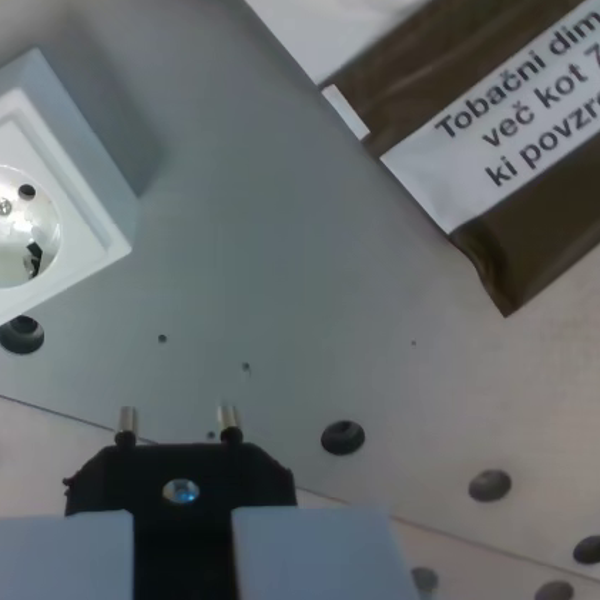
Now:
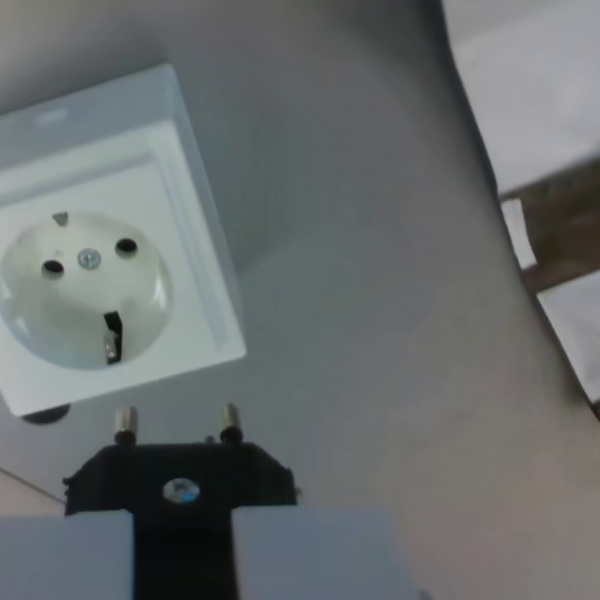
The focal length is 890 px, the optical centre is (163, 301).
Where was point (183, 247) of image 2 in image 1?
[54, 177]
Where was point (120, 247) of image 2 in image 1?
[23, 192]
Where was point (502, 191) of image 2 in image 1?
[317, 83]
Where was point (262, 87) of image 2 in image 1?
[110, 48]
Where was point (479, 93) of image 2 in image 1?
[267, 10]
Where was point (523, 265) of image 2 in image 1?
[360, 137]
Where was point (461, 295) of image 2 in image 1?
[320, 174]
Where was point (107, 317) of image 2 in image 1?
[29, 247]
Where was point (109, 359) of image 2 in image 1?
[29, 276]
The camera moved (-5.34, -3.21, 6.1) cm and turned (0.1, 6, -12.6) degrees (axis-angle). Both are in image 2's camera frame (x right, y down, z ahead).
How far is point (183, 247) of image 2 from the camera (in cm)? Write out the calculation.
In image 1: (54, 177)
Lens distortion: small
With the camera's turn undone = (54, 177) rotated by (-0.1, -6, 12.6) degrees = (-11, 145)
Shift in x = -11 - 183 = -194 px
Pixels from centre = -11 - 163 = -174 px
Depth = (focal length * move right - pixels from centre * move ahead) / shift = (890 * (-5.34) - (-174) * 6.1) / (-194) = (-4752.6 - (-1061.4)) / (-194) = -3691.2 / (-194) = 19.0 cm
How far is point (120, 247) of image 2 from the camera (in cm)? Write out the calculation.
In image 1: (23, 192)
Lens distortion: small
With the camera's turn undone = (23, 192) rotated by (-0.1, -6, 12.6) degrees = (-46, 152)
Shift in x = -46 - 120 = -166 px
Pixels from centre = -46 - 163 = -209 px
Depth = (focal length * move right - pixels from centre * move ahead) / shift = (890 * (-5.34) - (-209) * 6.1) / (-166) = (-4752.6 - (-1274.9)) / (-166) = -3477.7 / (-166) = 20.9 cm
